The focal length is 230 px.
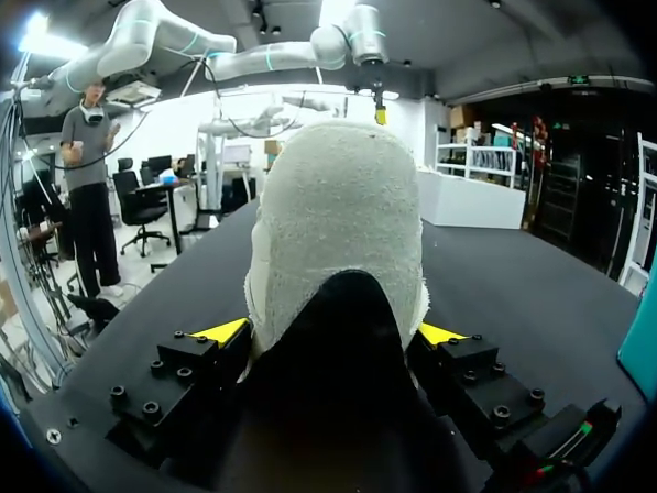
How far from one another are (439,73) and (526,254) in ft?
18.048

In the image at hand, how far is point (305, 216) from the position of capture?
2.84 inches

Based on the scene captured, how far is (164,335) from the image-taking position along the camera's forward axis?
125 millimetres

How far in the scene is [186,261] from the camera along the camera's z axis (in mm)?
240

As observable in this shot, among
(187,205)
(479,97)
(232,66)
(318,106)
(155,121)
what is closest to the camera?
(232,66)

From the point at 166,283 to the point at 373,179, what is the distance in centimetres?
22.0

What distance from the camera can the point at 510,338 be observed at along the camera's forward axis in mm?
126

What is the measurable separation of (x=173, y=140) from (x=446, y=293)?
568.7cm

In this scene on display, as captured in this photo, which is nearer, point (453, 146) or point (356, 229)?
point (356, 229)

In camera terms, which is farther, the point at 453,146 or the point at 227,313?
the point at 453,146

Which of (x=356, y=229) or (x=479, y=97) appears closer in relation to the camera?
(x=356, y=229)

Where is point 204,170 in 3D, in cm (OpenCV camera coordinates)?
(-116.1, -70.8, 187.2)

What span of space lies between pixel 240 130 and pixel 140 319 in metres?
1.809

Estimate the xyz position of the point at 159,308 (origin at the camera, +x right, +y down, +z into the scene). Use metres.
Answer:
(-0.141, 0.052, 0.151)

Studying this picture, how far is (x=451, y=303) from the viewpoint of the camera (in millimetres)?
179

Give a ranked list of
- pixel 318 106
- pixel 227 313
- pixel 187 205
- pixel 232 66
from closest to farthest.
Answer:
pixel 227 313 → pixel 232 66 → pixel 318 106 → pixel 187 205

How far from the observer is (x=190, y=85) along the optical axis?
3.523 meters

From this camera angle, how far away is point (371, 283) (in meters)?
0.072

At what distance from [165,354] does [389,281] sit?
0.084 metres

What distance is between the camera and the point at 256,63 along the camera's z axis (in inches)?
22.07

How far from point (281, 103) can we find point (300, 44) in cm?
81.7

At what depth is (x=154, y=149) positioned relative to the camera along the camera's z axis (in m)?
3.887

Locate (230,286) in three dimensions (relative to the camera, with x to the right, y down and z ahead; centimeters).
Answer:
(-8.9, 3.7, 19.6)
